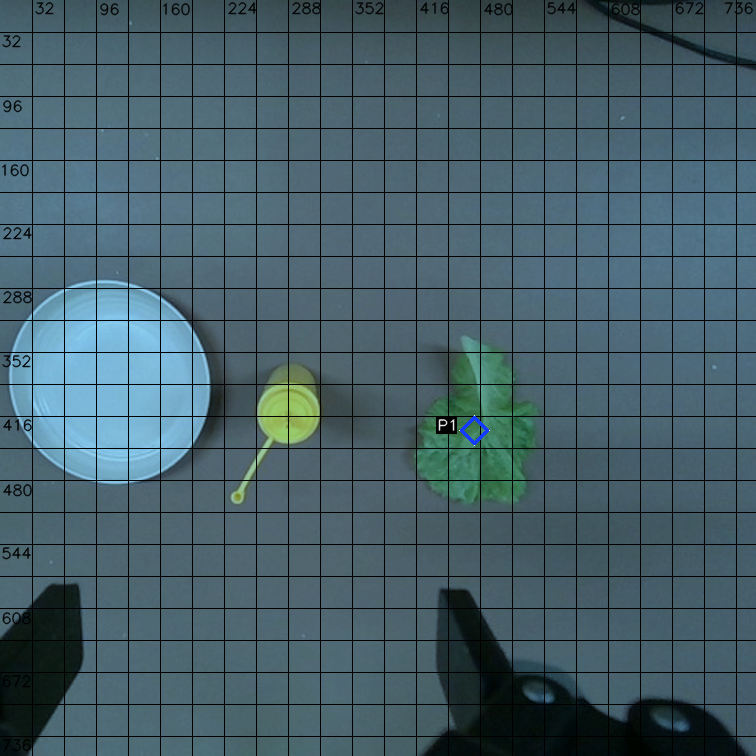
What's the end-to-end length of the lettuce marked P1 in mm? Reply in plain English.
About 157 millimeters, I think.
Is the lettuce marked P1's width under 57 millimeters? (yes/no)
no
